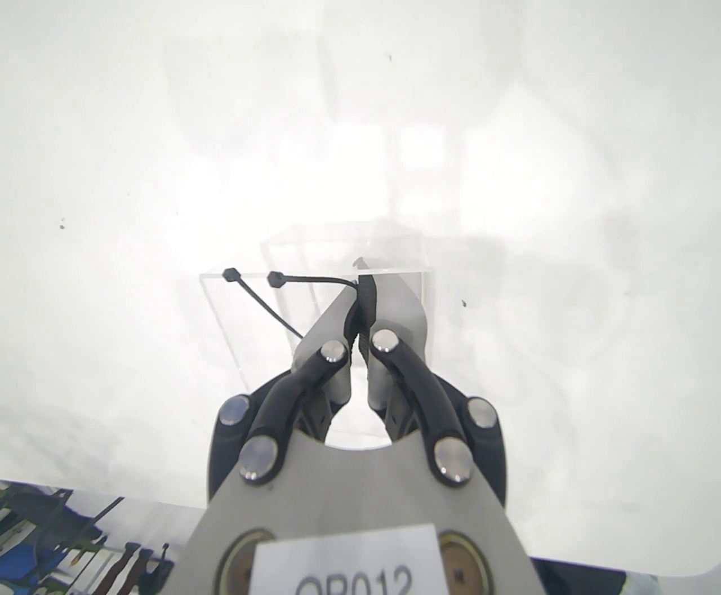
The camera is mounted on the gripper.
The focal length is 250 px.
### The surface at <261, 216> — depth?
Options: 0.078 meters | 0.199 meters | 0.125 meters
0.125 meters

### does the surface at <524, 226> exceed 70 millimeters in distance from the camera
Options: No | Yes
Yes

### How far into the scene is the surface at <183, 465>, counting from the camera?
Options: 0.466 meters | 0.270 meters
0.270 meters

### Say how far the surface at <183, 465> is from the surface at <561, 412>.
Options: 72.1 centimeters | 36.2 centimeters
36.2 centimeters

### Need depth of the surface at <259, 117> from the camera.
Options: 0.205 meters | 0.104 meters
0.104 meters

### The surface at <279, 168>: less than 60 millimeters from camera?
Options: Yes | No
No

